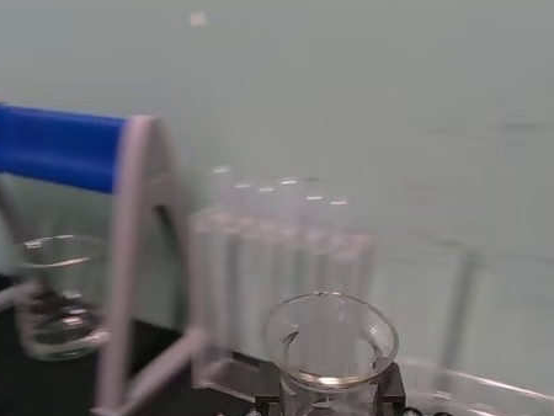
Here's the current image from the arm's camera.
From this vantage point, how far off is pixel [181, 70]?
The camera is 0.499 meters from pixel [181, 70].
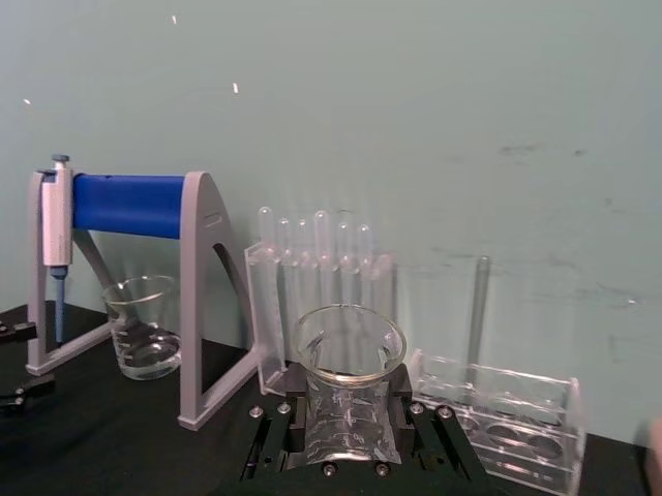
From this vantage point, how far off is pixel [564, 430]?
The camera is 0.389 meters from pixel [564, 430].
